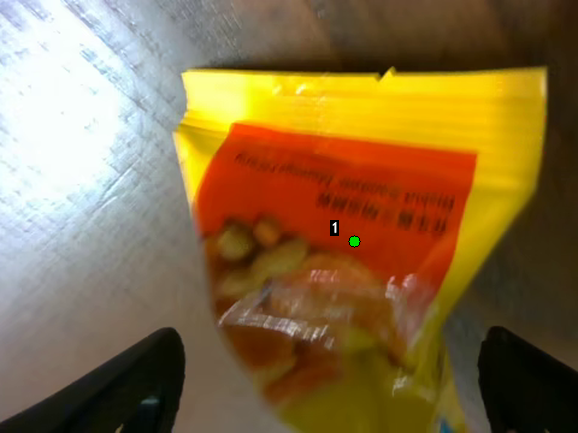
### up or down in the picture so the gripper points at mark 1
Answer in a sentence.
Nudge it up.

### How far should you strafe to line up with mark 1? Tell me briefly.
Approximately 0.004 metres to the right.

